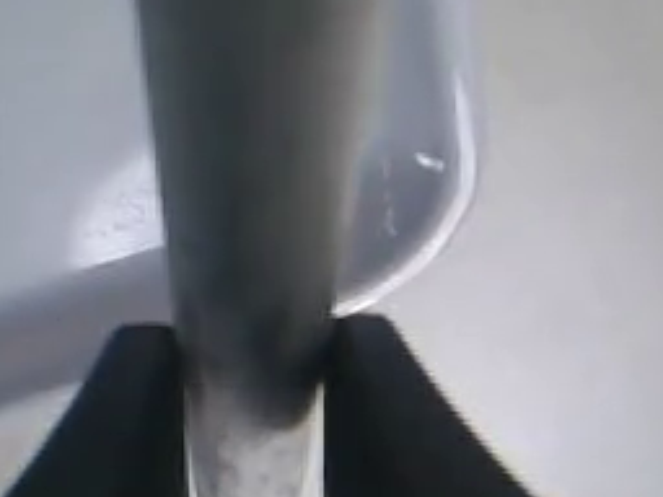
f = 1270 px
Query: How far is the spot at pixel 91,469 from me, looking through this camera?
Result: 9.1 cm
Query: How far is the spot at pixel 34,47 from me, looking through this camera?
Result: 18.6 cm
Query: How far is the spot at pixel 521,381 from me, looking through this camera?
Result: 27.4 cm
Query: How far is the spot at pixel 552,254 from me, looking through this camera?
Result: 25.3 cm
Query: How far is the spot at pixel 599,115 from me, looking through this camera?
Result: 23.3 cm
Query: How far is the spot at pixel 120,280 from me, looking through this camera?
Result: 22.0 cm
